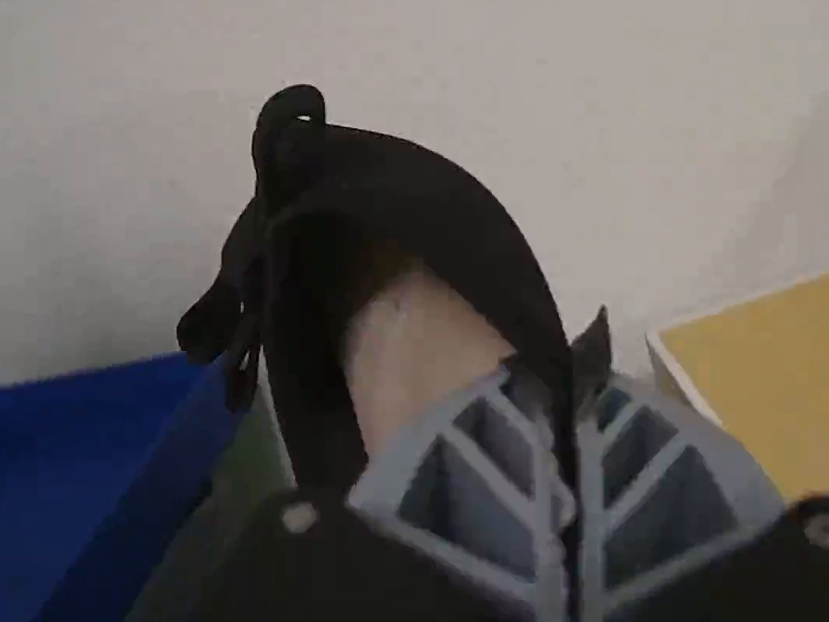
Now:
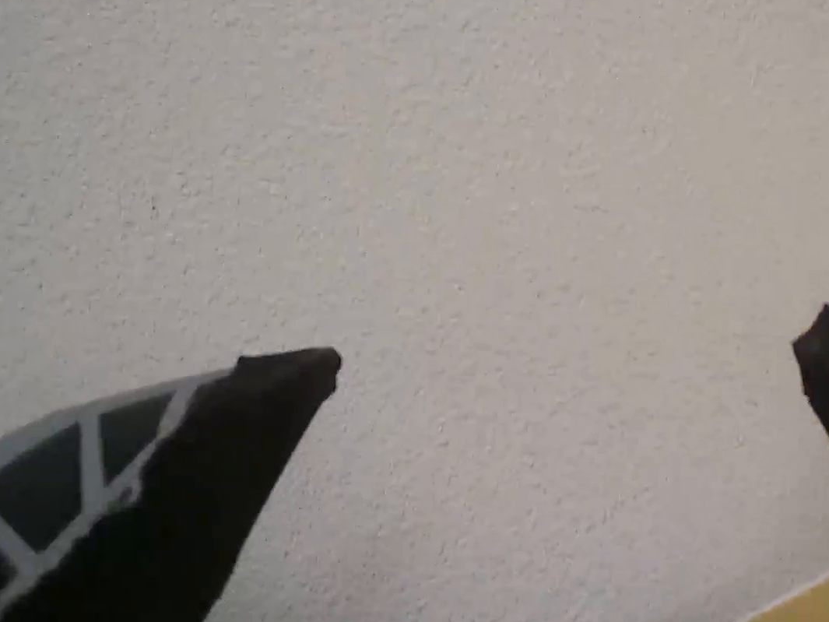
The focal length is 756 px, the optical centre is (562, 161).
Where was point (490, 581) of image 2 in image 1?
hidden
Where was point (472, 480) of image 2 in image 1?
hidden
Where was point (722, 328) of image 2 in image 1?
[671, 112]
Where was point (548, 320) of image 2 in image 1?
[529, 90]
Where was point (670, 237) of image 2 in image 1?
[635, 32]
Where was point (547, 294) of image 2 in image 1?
[530, 69]
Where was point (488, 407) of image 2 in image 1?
[476, 155]
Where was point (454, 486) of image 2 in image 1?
hidden
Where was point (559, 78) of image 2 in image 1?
out of view
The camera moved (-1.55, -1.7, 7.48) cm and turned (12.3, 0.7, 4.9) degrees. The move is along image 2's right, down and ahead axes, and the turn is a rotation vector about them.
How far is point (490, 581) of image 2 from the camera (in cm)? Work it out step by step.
Match in image 1: hidden, so can't triangulate
Depth ≈ 30.3 cm
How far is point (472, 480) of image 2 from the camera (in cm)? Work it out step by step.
Match in image 1: hidden, so can't triangulate
Depth ≈ 30.2 cm
